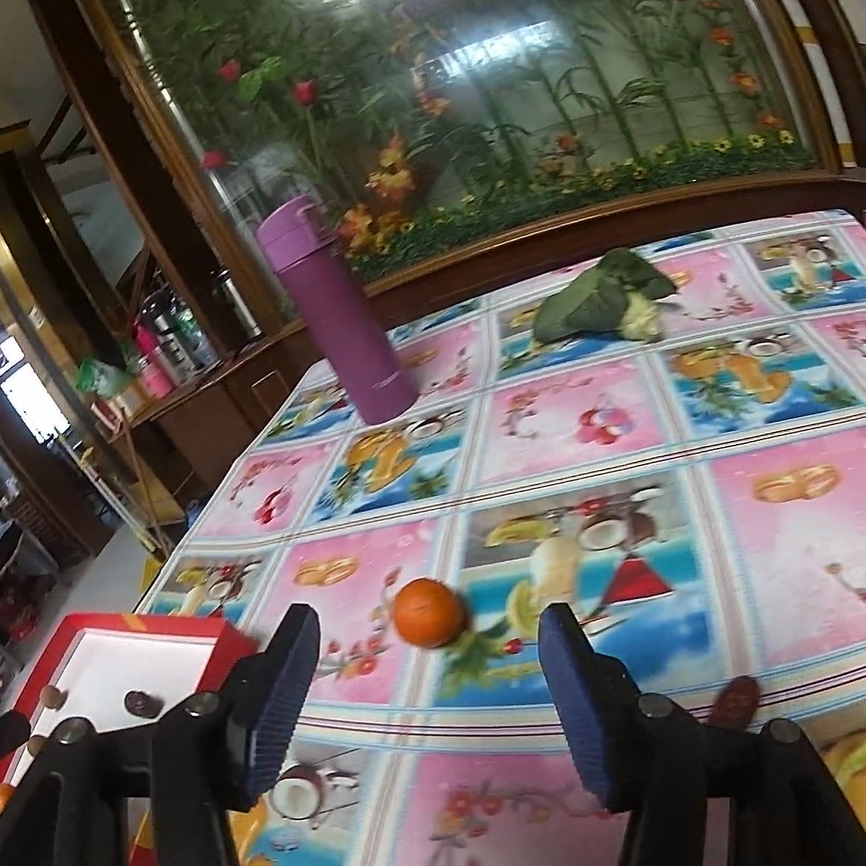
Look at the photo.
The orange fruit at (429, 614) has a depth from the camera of 210 millimeters.
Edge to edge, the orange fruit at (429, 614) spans 33 millimeters.
